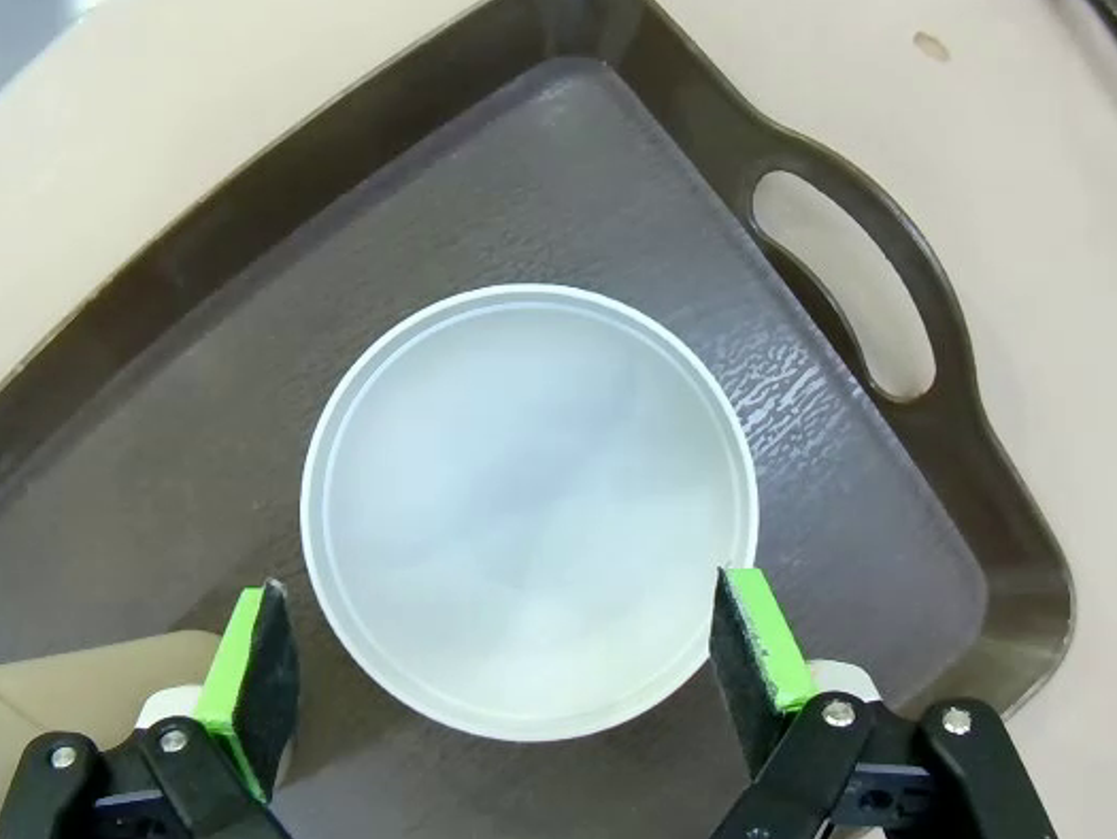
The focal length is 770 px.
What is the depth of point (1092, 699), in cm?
22.1
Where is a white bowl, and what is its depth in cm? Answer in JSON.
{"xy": [528, 492], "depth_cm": 22.1}
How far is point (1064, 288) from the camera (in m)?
0.24
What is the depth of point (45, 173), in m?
0.27
